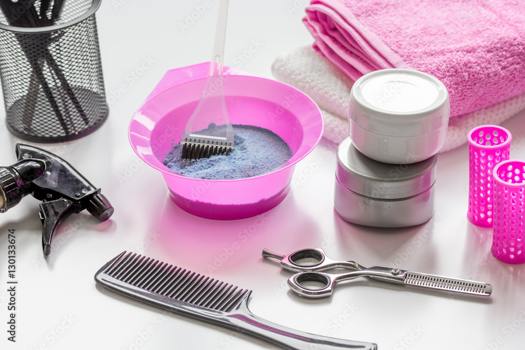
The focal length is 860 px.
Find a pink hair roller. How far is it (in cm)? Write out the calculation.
Position in the image: (482, 168)
Edge pixels: (477, 225), (491, 125)
Span in pixels = sqrt((491 - 477)^2 + (225 - 125)^2) = 101 px
True span: about 7.3 cm
Depth = focal length * true span / span in pixels = 860 * 7.3 / 101 = 62.2 cm
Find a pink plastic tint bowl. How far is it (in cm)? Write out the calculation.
Position in the image: (242, 110)
Edge pixels: (128, 132), (317, 141)
Span in pixels = sqrt((317 - 128)^2 + (141 - 132)^2) = 189 px
True span: about 14.8 cm
Depth = focal length * true span / span in pixels = 860 * 14.8 / 189 = 67.3 cm
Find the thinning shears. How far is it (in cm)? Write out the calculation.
Position in the image: (360, 271)
Edge pixels: (262, 255), (491, 288)
Span in pixels = sqrt((491 - 262)^2 + (288 - 255)^2) = 231 px
True span: about 15.9 cm
Depth = focal length * true span / span in pixels = 860 * 15.9 / 231 = 59.2 cm
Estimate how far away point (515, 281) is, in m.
0.59
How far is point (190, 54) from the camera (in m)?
0.84
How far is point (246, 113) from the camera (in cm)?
71.3
